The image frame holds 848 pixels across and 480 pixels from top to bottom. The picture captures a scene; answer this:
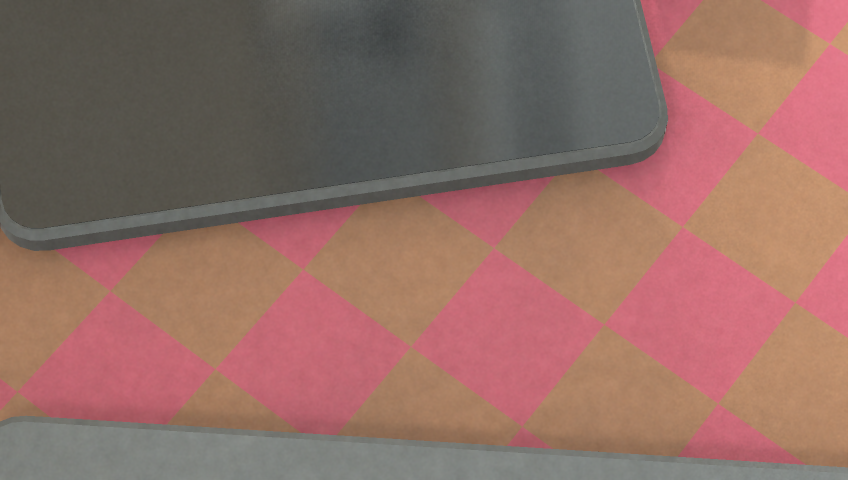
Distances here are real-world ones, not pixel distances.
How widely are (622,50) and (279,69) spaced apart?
7.4cm

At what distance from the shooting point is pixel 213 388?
442 millimetres

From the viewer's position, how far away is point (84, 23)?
470 millimetres

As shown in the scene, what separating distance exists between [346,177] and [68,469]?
8.4 cm

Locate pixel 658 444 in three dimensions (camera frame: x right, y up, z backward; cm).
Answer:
(4.7, -4.1, -43.8)

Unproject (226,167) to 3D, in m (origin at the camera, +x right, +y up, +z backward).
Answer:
(-0.041, 0.015, -0.455)

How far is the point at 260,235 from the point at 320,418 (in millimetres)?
43

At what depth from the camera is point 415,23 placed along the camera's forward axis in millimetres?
471

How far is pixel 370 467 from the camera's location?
423 millimetres

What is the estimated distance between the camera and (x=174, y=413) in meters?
0.440

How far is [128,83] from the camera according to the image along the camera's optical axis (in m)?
0.464

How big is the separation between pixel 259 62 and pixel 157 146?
29 mm

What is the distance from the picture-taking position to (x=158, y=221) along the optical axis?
0.451 meters

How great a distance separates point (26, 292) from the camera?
45.1 cm

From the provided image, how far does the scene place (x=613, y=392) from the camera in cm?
44.3

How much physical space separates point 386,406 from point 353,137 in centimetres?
5.8

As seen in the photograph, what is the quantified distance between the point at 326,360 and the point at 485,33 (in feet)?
0.264

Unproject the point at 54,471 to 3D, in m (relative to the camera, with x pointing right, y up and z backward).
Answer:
(-0.072, -0.045, -0.422)
